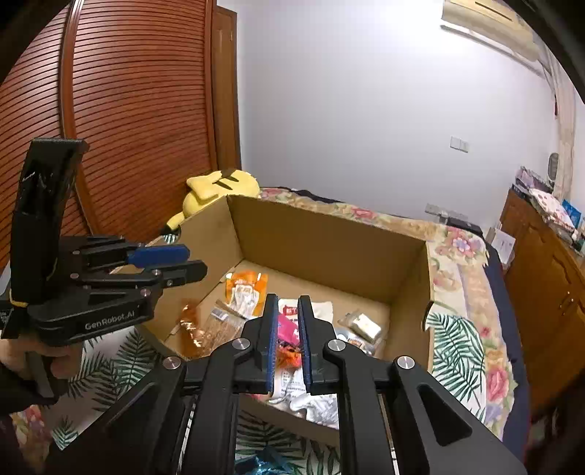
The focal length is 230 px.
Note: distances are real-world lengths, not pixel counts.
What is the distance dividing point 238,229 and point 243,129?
1993mm

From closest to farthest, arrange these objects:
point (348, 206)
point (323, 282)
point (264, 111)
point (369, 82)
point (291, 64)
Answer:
point (323, 282) < point (348, 206) < point (369, 82) < point (291, 64) < point (264, 111)

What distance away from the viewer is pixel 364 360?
0.227ft

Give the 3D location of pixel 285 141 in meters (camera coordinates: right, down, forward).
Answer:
(-0.016, -0.918, 1.915)

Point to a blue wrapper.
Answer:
(263,464)

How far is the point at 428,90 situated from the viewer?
3.783 ft

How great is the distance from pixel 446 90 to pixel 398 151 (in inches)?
27.47

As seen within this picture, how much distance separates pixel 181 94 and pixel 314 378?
3.579 feet

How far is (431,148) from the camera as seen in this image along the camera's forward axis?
139.8 centimetres

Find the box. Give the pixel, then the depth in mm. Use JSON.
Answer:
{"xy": [329, 240], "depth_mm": 311}

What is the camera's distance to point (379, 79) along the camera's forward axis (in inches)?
50.26

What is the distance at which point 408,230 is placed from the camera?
0.98 metres

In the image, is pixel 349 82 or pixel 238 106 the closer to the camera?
pixel 349 82

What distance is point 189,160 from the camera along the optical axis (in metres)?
0.95

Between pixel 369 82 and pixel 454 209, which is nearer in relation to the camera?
pixel 369 82

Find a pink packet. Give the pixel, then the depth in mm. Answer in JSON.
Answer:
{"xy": [287, 329], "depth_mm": 270}

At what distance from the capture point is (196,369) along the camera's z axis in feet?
0.22

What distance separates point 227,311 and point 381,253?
8.38 inches

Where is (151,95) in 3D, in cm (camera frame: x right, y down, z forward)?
(-53.2, -57.8, 62.7)

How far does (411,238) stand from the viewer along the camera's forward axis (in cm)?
25.4
